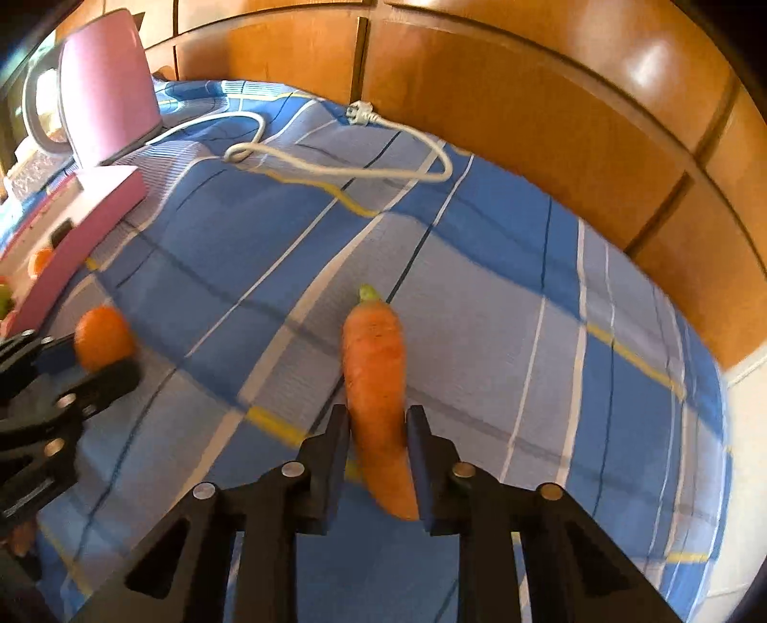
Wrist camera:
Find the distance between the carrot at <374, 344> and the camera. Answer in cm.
It's 12.1 cm away.
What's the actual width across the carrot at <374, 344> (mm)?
About 23 mm, judging by the image.
